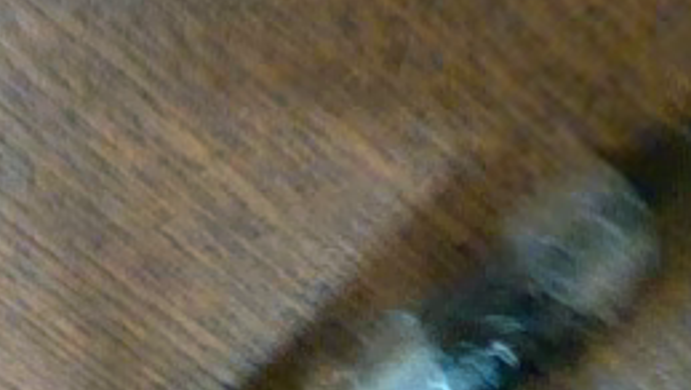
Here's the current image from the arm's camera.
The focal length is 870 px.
Operator: 0.2 metres: is the spot at (60, 255) farther than that from the camera? Yes or no?
Robot: No
Operator: Give an estimate of the distance between the spot at (398, 100) and the spot at (60, 255).
Robot: ~0.041 metres
Operator: Give me the range from the camera to the spot at (553, 158).
Robot: ~0.087 metres
Operator: Where along the depth axis is the spot at (292, 308), counting from the camera?
Robot: ~0.095 metres
